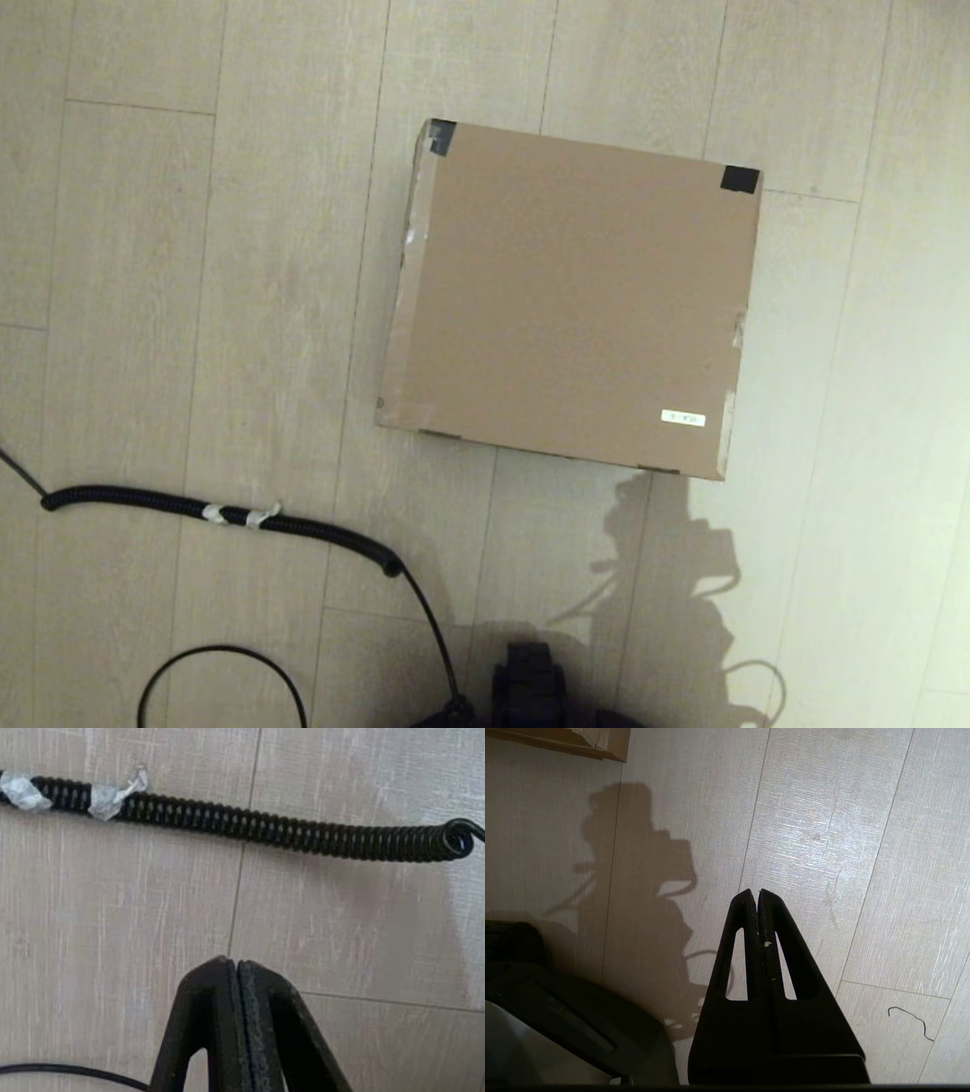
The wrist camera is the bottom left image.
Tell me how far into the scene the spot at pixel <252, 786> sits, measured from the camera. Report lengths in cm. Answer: 51.3
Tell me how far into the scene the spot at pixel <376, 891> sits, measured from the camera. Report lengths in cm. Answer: 53.0
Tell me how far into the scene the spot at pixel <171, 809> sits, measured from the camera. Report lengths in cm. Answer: 50.1
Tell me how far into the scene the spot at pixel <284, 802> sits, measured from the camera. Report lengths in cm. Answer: 51.7
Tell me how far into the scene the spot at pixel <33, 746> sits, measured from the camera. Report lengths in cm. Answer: 49.4
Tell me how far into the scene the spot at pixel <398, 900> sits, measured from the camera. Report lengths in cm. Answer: 53.2
